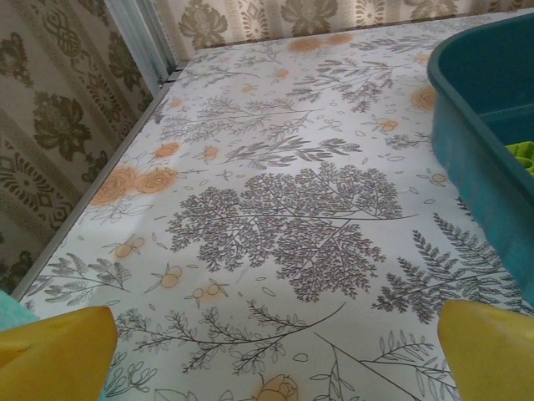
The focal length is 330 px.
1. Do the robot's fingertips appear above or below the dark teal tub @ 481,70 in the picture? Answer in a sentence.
The robot's fingertips appear below the dark teal tub @ 481,70 in the picture.
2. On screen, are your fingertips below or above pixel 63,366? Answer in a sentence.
In the image, the fingertips are above pixel 63,366.
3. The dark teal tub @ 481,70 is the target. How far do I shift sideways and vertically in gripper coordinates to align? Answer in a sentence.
To line the gripper up with the dark teal tub @ 481,70 in its own frame, it should move 130 millimetres right and 57 millimetres up.
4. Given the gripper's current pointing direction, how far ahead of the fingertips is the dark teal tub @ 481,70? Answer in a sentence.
The forward distance from the fingertips along the gripper's axis to the dark teal tub @ 481,70 is 148 millimetres.
